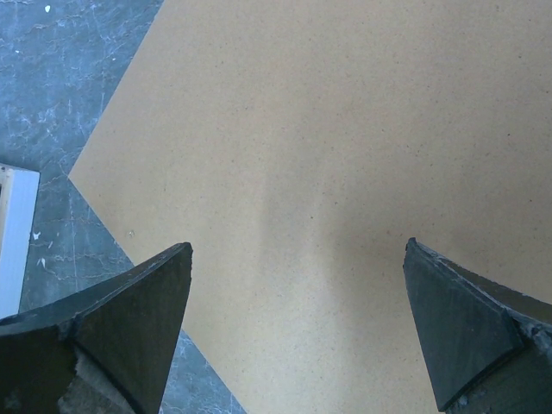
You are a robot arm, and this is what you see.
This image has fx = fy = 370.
Query: Distance from pixel (417, 310) to pixel (160, 395), in metres?
Result: 0.089
Query: Does the camera see pixel (47, 271) at a greater distance than pixel (169, 56)?
Result: Yes
Query: Depth reading at pixel (417, 310), in metres?
Result: 0.128
Query: Pick the farther one: pixel (383, 123) or pixel (160, 395).
Result: pixel (383, 123)
Query: Checking: how far is pixel (404, 23) from my camera right now, in metres?
Result: 0.184
Query: From where this photo was taken, how far away is pixel (30, 233), in metres?
Result: 0.339
